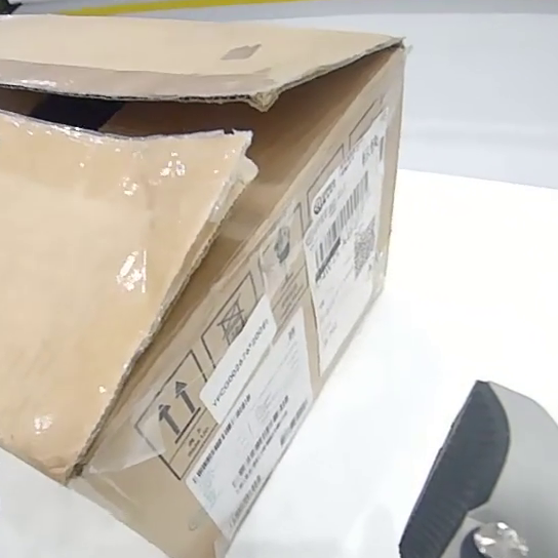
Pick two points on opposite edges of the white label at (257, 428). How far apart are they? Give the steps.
True size ≈ 9.7 cm
Opposite edges: (206, 511), (307, 349)
Apparent size = √((307 − 206)² + (511 − 349)²) = 191 px
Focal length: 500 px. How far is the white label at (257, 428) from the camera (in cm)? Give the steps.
Distance from the camera = focal length × true size / apparent size = 500 × 9.7 / 191 = 25.4 cm
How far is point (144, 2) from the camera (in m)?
2.218
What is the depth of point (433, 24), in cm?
170.3
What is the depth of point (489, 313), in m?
0.331
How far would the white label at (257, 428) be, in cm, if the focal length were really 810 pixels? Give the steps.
Distance from the camera = focal length × true size / apparent size = 810 × 9.7 / 191 = 41.1 cm
